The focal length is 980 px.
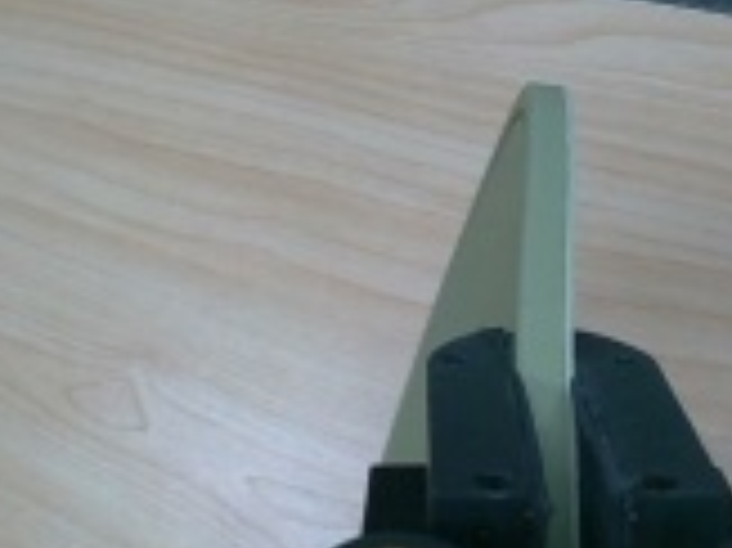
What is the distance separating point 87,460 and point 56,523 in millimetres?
19

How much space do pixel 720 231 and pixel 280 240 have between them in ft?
0.42

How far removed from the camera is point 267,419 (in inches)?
10.62

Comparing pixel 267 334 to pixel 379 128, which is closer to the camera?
pixel 267 334

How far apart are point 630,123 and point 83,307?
0.18 metres

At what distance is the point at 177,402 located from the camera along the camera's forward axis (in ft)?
0.92

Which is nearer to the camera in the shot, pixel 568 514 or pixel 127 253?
pixel 568 514

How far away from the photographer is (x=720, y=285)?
25.2 cm

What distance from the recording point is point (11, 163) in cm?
35.6

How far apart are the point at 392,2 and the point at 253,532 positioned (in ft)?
0.62

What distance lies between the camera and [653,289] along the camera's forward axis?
0.844ft

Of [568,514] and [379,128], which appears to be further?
[379,128]

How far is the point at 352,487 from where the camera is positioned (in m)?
0.25

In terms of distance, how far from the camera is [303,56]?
344 mm

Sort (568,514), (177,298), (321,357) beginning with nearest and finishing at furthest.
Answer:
(568,514) < (321,357) < (177,298)

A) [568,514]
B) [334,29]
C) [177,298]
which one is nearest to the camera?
[568,514]

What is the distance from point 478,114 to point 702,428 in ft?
0.41

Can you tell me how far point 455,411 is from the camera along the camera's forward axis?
92 millimetres

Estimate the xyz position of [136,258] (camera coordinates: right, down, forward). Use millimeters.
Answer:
(-71, -4, 315)

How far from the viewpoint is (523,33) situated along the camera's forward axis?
1.055ft

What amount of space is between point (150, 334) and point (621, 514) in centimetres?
23.7

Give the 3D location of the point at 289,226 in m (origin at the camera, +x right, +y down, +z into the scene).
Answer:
(-0.023, -0.014, 0.305)

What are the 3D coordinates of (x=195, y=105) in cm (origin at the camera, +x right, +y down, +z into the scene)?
(-5.7, -5.7, 34.6)
